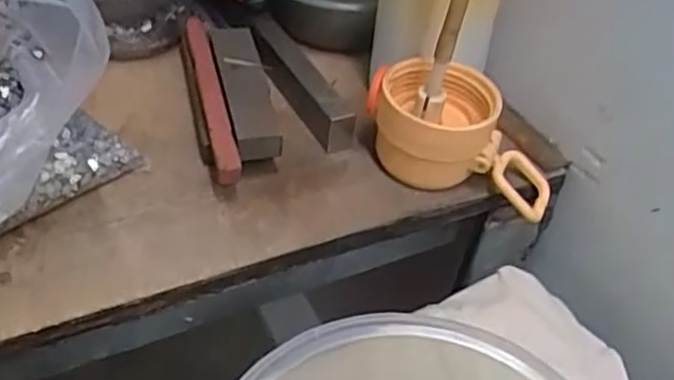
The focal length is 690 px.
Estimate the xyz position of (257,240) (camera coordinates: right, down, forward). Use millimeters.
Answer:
(-40, 25, 346)

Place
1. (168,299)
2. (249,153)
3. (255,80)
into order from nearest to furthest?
(168,299), (249,153), (255,80)

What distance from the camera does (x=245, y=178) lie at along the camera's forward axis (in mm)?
385

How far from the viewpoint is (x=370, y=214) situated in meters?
0.366

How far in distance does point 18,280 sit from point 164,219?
0.074 metres

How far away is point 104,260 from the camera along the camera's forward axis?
334mm

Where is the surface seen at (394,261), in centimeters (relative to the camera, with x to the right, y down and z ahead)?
(3.6, 4.5, 43.8)

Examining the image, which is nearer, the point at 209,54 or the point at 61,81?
the point at 61,81

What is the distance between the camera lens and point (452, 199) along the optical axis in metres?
0.380

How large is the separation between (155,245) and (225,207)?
0.137 feet

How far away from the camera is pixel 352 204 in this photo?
0.373 meters

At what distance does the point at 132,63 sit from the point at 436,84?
0.208 m

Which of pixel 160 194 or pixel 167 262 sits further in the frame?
pixel 160 194

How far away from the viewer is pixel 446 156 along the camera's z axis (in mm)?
365

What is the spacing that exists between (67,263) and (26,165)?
0.050m

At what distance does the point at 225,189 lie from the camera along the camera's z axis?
0.373 m

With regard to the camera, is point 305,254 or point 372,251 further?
point 372,251

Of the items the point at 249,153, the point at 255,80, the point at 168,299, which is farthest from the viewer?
the point at 255,80

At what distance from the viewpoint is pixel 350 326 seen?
26.1 centimetres

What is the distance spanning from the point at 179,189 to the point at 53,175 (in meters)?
0.063

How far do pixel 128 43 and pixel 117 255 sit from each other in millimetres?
162

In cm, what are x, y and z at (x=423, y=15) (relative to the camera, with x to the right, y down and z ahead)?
(5.6, -11.4, 45.2)

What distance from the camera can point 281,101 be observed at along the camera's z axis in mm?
421
